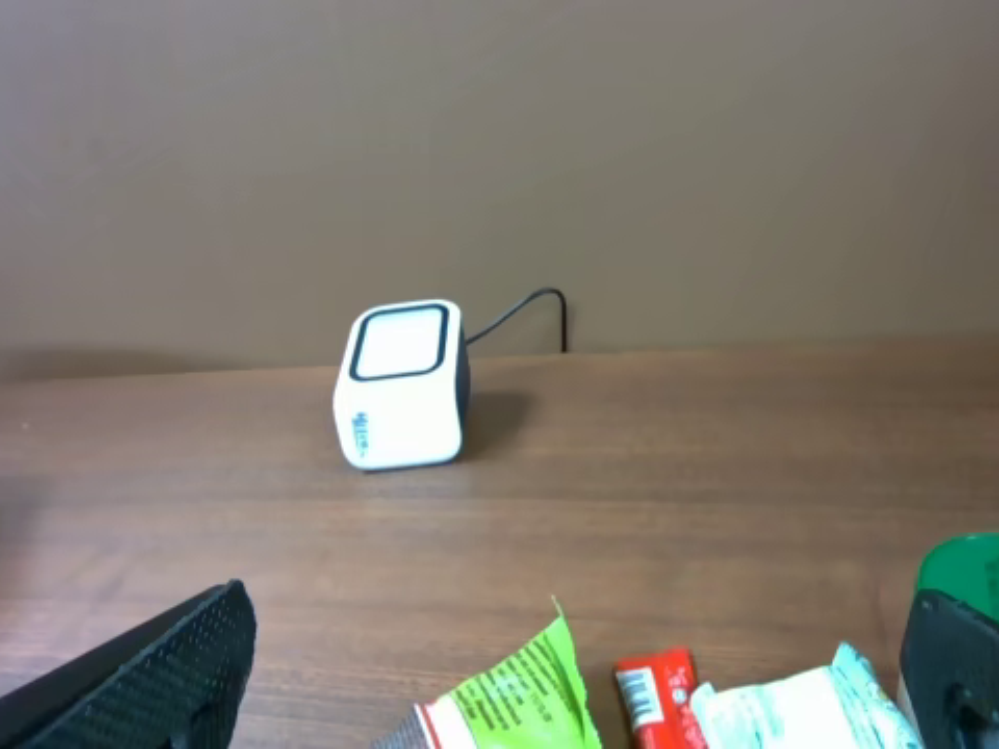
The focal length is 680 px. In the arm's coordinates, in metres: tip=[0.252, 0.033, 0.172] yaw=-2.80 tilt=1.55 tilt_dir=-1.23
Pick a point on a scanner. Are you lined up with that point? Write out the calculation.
Scanner: at (406, 385)
Going straight down, the gripper lands: below the picture
Error right in the picture ~ -0.141 m
Error up in the picture ~ 0.360 m
Picture right, in the arm's axes = (cos(yaw), sin(yaw)) = (cos(-2.80), sin(-2.80)) = (-0.942, -0.335)
Picture up, in the arm's axes = (-sin(yaw), cos(yaw)) = (0.335, -0.942)
Move = error right * picture right + error up * picture up = -0.141 * (-0.942, -0.335) + 0.360 * (0.335, -0.942) = (0.253, -0.292) m
New position = tip + move = (0.252, 0.033) + (0.253, -0.292) = (0.505, -0.259) m
Length of the move = sqrt(0.253**2 + (-0.292)**2) = 0.386 m
Lined up (within 0.02 m)? 0.386 >= 0.02, so no
